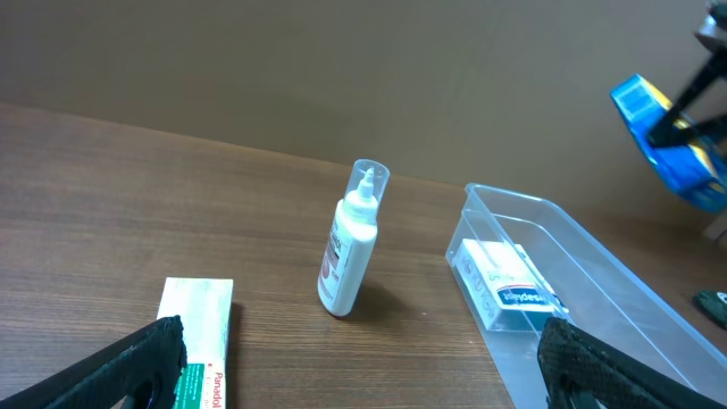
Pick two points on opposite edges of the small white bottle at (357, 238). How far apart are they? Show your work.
Real size ≈ 3.7 cm
Opposite edges: (331, 232), (374, 243)
Size in the image = √((374 - 331)² + (243 - 232)²) = 44 px
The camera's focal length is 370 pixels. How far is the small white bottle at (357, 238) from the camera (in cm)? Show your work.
Distance from the camera = focal length × real size / size in the image = 370 × 3.7 / 44 = 31.1 cm
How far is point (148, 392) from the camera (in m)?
0.08
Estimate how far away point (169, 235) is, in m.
0.36
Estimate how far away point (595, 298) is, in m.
0.38
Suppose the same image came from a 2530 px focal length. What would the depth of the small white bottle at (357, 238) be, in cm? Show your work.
Distance from the camera = focal length × real size / size in the image = 2530 × 3.7 / 44 = 212.8 cm
